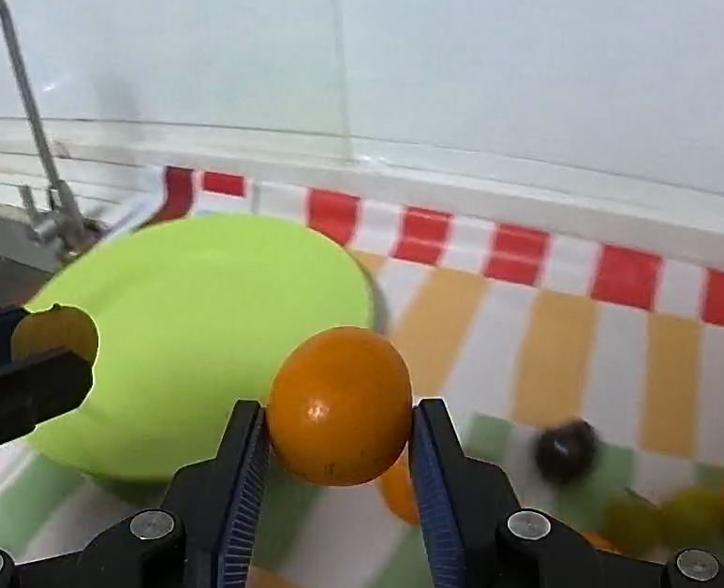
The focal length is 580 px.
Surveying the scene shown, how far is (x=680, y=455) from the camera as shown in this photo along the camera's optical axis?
246mm

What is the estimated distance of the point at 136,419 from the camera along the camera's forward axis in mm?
276

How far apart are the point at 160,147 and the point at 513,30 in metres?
0.30

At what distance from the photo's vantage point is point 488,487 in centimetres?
9.0

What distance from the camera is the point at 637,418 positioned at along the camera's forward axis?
0.27 meters

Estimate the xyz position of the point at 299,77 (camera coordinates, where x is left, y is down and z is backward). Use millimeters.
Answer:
(43, -152, -384)

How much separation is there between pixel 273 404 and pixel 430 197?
0.29 meters

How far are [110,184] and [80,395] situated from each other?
397 mm

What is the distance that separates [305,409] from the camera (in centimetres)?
11.1

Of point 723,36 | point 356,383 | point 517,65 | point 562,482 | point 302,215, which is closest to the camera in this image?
point 356,383

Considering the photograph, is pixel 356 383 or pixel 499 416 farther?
pixel 499 416

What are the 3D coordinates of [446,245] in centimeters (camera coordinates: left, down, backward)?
(-5.6, -3.2, -38.3)

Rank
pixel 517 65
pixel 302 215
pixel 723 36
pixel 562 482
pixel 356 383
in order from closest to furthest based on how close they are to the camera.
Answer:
1. pixel 356 383
2. pixel 562 482
3. pixel 723 36
4. pixel 517 65
5. pixel 302 215

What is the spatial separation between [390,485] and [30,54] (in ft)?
1.70

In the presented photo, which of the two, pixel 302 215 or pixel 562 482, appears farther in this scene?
pixel 302 215

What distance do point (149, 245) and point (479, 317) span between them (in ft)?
0.75

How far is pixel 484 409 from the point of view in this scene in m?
0.28

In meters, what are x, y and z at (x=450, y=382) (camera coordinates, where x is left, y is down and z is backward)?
(-0.046, 0.046, -0.298)

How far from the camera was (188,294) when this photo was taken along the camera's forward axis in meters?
0.36

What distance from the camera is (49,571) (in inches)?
2.65

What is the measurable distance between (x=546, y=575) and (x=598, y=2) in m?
0.31

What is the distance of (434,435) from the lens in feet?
0.34

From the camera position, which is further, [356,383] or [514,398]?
[514,398]
